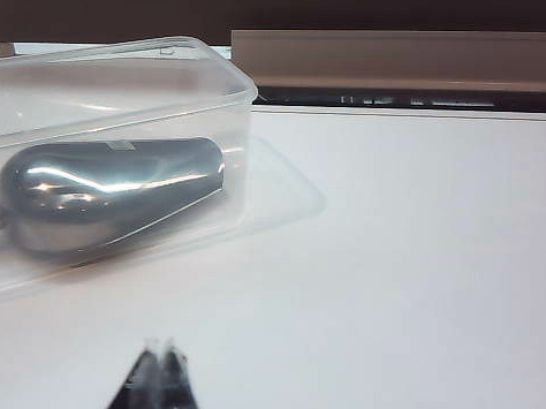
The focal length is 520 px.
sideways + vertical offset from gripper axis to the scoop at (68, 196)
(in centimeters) Left: 8.5 cm, down: 11.8 cm.
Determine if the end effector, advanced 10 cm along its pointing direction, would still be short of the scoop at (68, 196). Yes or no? Yes.
